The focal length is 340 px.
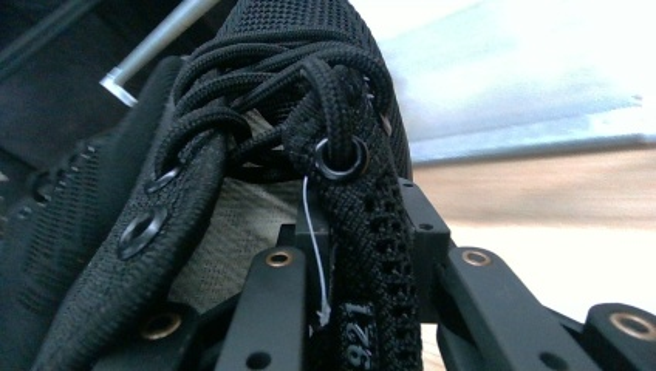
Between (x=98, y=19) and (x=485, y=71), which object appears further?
(x=98, y=19)

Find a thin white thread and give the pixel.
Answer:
[313, 238]

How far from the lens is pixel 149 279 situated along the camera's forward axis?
62mm

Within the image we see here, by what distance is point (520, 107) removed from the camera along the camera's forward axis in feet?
0.851

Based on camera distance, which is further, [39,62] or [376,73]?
[39,62]

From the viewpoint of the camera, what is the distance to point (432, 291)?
8.2cm

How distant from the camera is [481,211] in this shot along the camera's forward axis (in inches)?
8.96

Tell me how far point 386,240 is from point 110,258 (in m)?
0.058

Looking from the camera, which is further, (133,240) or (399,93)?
(399,93)

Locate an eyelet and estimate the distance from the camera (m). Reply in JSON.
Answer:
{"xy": [341, 158], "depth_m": 0.080}

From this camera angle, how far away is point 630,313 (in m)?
0.060

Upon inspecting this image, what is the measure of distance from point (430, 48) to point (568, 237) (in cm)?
27.7

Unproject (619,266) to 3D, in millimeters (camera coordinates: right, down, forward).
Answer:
(144, 40, 164)

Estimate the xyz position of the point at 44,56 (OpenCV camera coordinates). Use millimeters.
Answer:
(-867, -394, 1022)

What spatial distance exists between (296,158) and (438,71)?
1.046 feet

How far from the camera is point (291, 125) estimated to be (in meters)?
0.084

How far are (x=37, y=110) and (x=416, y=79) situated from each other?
119.3 centimetres

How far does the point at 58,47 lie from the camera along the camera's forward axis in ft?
3.424

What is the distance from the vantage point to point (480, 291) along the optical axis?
64mm

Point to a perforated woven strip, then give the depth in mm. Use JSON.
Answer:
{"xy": [372, 248], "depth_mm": 76}
